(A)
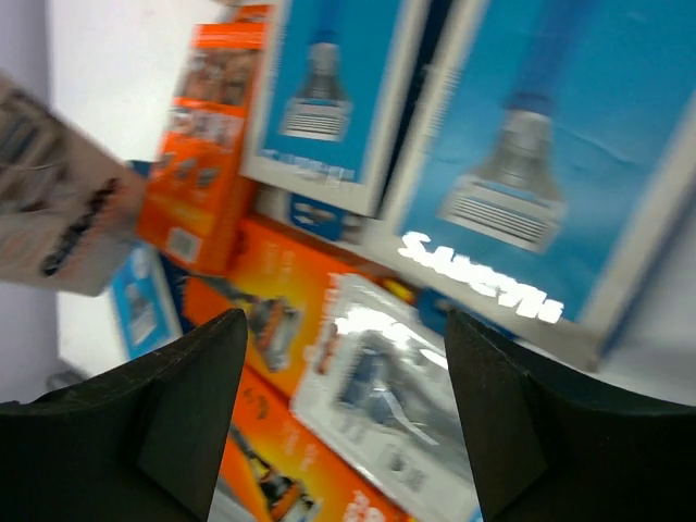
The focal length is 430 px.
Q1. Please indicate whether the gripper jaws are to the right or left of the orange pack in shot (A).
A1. right

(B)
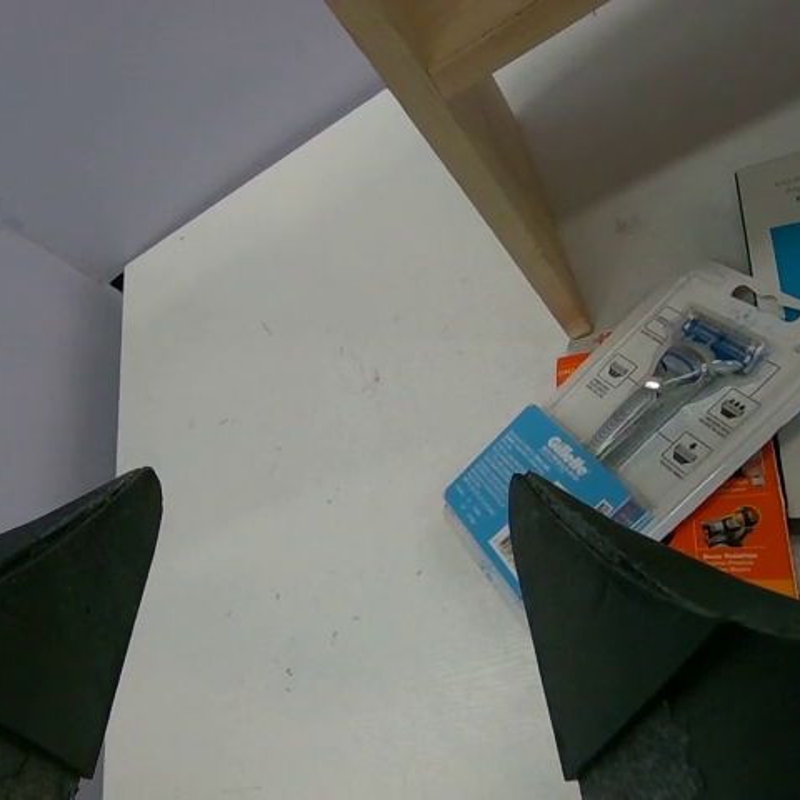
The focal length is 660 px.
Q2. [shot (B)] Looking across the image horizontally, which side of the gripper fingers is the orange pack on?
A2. right

